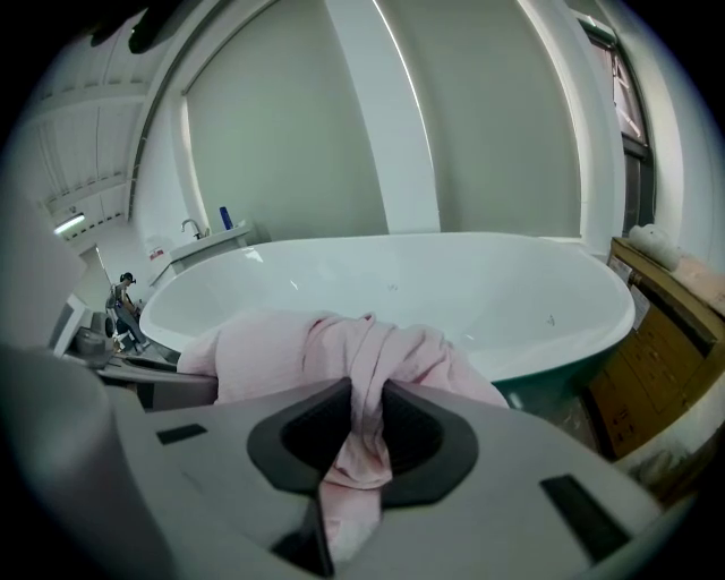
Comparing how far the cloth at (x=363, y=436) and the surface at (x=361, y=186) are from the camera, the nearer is the cloth at (x=363, y=436).
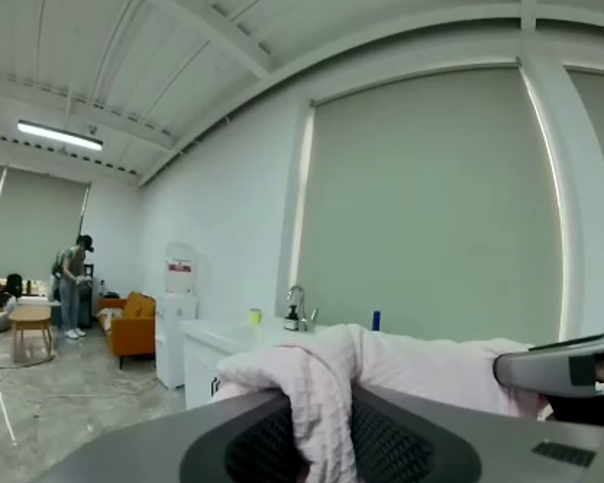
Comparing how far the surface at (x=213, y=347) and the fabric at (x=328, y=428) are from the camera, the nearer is the fabric at (x=328, y=428).
